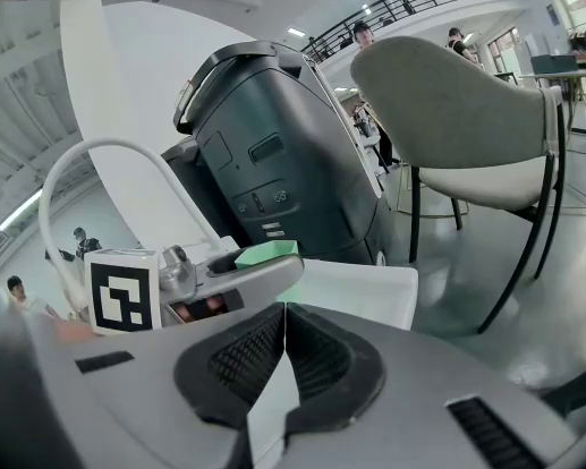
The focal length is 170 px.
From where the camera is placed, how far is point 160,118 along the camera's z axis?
817 mm

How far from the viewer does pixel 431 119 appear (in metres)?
0.220

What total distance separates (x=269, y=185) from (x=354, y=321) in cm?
51.9

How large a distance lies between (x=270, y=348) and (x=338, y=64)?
17.949ft

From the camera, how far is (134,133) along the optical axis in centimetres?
70.1

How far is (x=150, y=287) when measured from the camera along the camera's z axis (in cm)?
9.8

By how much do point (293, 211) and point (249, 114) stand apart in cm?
33.3

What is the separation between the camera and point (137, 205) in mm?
465

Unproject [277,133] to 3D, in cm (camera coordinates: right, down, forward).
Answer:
(-4.3, -28.5, 43.0)

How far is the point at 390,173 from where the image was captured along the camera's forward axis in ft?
5.463

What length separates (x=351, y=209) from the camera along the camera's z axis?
554mm

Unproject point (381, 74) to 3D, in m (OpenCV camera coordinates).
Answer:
(0.166, -0.287, 0.216)

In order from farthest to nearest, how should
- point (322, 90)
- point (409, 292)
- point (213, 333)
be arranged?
point (322, 90) > point (409, 292) > point (213, 333)

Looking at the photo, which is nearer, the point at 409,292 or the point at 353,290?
the point at 409,292

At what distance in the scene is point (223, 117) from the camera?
0.455m

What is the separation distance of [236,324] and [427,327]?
2.317ft

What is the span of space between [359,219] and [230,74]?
0.631 meters

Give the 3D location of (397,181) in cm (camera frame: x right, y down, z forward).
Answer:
(99.5, -48.2, 144.3)

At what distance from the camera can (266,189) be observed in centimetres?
56.2

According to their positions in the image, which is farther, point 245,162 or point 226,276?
point 245,162

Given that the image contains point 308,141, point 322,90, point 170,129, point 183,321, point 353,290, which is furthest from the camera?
point 170,129

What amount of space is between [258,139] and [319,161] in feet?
0.629

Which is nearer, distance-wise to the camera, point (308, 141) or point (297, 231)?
point (308, 141)
